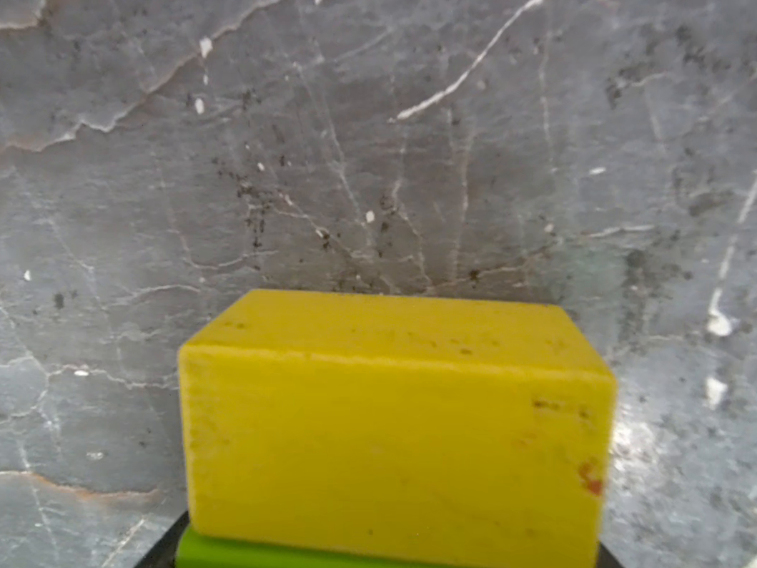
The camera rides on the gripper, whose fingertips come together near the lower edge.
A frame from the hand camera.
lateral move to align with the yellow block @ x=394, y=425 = 0.003 meters to the right.
